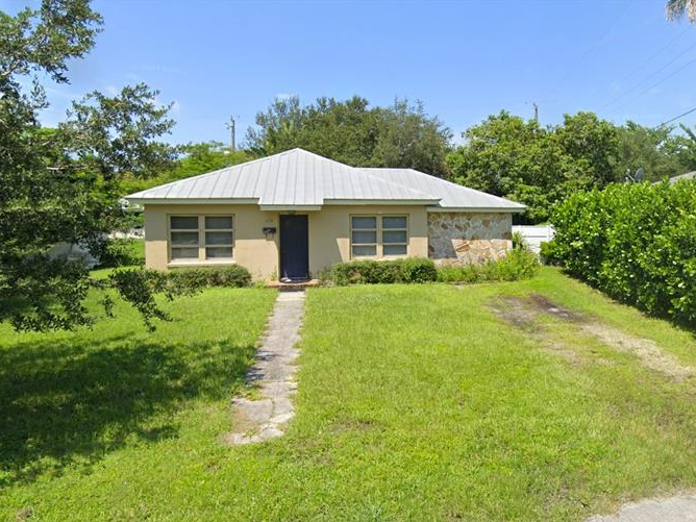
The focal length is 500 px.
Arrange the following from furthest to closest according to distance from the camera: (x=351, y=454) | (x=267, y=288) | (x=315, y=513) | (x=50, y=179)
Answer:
1. (x=267, y=288)
2. (x=50, y=179)
3. (x=351, y=454)
4. (x=315, y=513)

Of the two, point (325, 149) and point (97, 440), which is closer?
point (97, 440)

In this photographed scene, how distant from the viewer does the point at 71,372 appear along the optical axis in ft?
21.1

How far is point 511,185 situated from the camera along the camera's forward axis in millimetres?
22982

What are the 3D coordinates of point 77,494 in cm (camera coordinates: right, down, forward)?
(-177, 155, 357)

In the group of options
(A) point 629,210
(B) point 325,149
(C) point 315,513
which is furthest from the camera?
(B) point 325,149

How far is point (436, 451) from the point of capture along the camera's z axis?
384 cm

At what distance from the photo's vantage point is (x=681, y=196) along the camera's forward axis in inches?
319

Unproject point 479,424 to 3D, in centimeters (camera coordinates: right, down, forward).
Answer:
(117, 144, 430)

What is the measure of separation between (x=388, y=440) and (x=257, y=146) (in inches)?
1628

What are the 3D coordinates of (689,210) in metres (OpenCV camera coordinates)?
(5.69, -0.84, 7.76)

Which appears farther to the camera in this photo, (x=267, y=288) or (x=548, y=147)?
(x=548, y=147)

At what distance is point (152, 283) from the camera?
5.27 meters

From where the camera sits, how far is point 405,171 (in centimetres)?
1883

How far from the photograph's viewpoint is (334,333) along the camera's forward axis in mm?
7959

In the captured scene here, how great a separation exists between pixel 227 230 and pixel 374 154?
70.8 feet

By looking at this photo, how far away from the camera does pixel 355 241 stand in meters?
14.6

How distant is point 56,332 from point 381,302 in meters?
5.70

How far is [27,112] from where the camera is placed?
4.46 meters

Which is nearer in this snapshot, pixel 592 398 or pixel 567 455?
pixel 567 455

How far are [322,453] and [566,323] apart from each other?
250 inches

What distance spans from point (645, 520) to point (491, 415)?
1702mm

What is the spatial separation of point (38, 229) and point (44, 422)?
1759 millimetres
